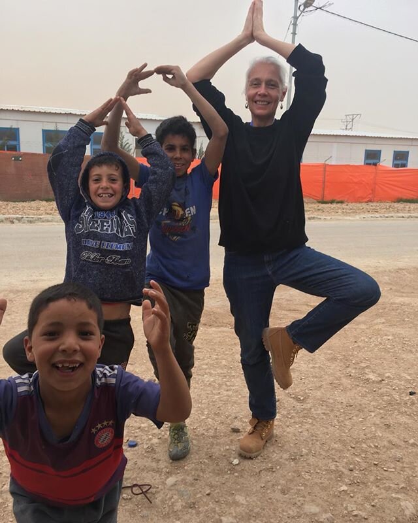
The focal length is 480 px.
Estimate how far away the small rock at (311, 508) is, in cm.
243.7
